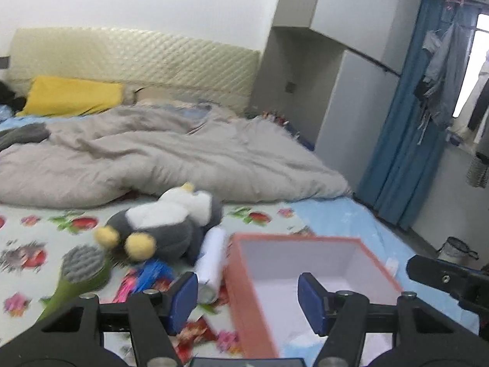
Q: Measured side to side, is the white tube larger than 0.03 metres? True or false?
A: True.
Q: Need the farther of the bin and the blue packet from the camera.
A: The bin.
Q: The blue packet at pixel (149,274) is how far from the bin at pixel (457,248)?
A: 2.169 metres.
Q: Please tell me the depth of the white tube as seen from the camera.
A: 0.565 metres.
